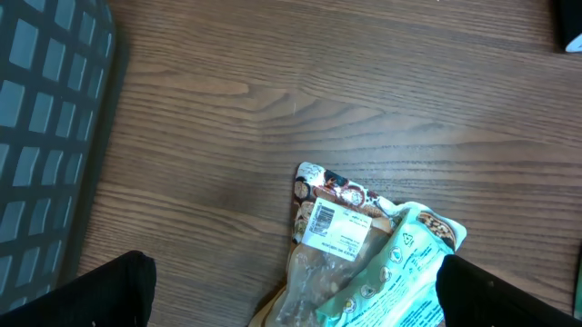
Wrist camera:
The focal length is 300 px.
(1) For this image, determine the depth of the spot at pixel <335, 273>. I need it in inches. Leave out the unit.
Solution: 9.4
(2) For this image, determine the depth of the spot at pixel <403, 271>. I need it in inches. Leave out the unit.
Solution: 8.9
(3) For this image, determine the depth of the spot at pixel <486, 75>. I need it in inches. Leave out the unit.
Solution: 10.9
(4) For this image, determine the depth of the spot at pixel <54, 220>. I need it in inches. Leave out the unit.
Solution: 8.8
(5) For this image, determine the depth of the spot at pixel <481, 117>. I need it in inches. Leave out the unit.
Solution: 10.8
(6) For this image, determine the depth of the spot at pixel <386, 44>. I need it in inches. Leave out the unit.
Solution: 11.2
